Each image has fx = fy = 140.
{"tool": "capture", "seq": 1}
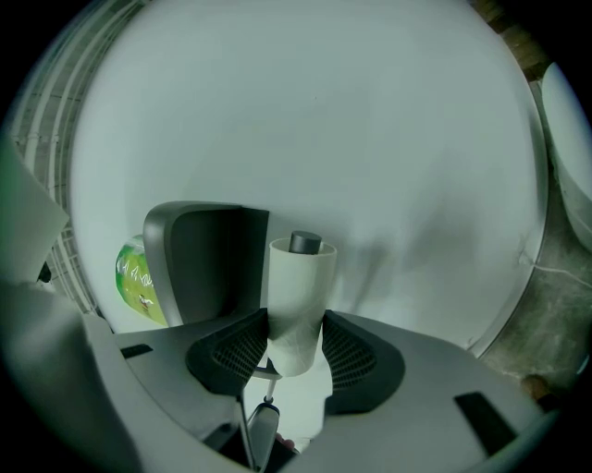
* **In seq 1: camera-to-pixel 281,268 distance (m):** 0.073
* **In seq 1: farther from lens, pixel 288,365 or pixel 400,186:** pixel 400,186
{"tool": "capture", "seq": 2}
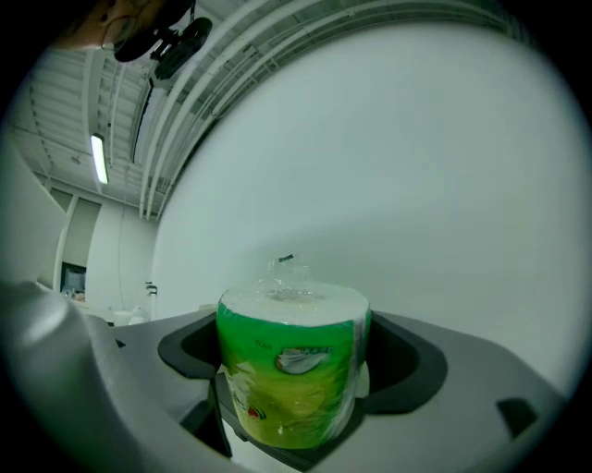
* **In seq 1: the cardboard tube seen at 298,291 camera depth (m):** 0.072
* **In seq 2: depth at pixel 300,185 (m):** 0.197
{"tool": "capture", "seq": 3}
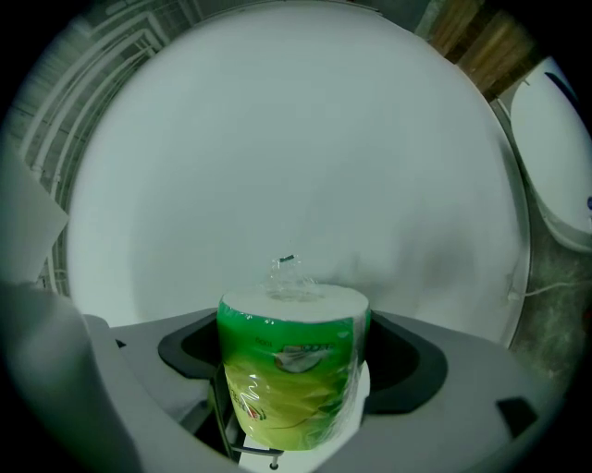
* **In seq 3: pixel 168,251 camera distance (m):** 0.146
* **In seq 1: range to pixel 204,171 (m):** 0.130
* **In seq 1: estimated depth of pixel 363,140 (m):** 0.111
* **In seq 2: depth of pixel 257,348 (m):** 0.054
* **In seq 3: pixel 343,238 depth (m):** 0.142
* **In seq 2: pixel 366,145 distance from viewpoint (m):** 0.148
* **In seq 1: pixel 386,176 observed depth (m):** 0.118
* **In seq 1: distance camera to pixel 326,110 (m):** 0.105
